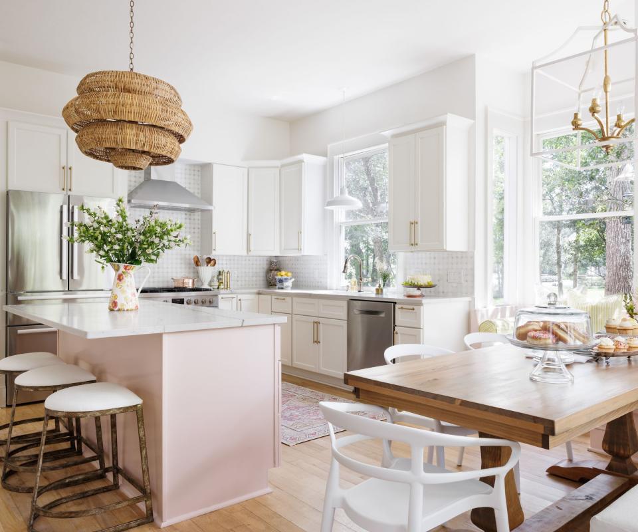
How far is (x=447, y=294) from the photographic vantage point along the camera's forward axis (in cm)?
468

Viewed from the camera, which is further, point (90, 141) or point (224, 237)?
point (224, 237)

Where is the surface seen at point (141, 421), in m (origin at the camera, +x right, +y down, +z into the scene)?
(-0.79, 0.69, 2.27)

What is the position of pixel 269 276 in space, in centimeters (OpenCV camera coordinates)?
(-63, 13, 649)

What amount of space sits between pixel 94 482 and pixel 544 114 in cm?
454

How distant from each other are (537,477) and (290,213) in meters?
3.91

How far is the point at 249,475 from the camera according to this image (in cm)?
258

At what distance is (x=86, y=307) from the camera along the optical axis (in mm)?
3264

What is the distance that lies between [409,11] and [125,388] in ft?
10.4

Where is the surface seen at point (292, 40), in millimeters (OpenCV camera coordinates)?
(-222, -1855, 4188)

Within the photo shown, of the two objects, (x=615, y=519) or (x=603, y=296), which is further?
(x=603, y=296)

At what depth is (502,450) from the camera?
1866mm

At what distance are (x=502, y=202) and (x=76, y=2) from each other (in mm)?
3902

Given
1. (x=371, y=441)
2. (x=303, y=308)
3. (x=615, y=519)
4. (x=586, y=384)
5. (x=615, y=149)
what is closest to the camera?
(x=615, y=519)

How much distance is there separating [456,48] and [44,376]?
13.0ft

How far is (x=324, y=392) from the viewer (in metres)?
4.75

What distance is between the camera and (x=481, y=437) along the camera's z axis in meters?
2.02

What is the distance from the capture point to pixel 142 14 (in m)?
3.75

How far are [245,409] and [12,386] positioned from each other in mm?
2719

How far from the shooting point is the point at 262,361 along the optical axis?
2641mm

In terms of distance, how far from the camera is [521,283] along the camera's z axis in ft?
15.9

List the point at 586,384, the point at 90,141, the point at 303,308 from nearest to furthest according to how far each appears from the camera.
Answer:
1. the point at 586,384
2. the point at 90,141
3. the point at 303,308

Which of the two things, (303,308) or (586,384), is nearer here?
(586,384)
